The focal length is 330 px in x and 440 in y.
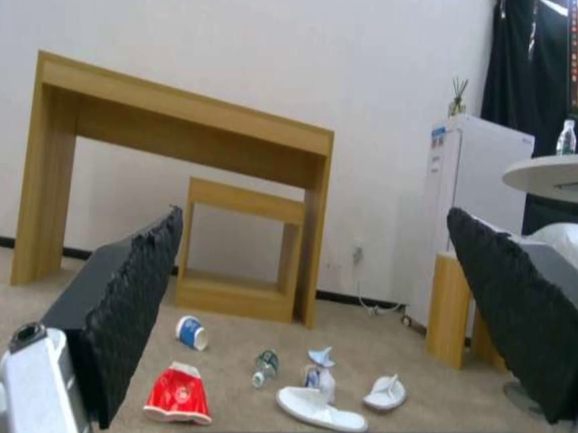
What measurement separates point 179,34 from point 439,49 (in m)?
2.010

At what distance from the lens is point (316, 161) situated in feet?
6.125

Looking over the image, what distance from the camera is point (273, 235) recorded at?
7.683ft

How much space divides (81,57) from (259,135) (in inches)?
51.76

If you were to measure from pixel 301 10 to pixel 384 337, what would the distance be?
1788 millimetres

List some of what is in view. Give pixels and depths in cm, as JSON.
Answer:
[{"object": "round table", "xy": [557, 175], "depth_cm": 128.9}]

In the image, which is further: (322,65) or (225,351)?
(322,65)

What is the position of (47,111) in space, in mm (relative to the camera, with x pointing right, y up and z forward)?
(-1117, 365, 1492)

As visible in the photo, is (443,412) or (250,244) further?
(250,244)

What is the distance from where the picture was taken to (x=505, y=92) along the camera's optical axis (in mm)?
2680

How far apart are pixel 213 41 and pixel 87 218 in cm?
120.8

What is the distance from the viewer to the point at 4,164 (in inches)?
77.10

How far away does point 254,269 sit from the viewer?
7.571ft

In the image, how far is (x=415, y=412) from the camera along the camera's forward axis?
110.3cm

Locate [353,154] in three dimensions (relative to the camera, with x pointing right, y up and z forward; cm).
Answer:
(48.9, 35.1, 246.0)

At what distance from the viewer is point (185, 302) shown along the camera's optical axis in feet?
5.213

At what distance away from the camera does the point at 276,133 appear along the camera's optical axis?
1.667 m

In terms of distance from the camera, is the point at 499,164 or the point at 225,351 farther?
the point at 499,164
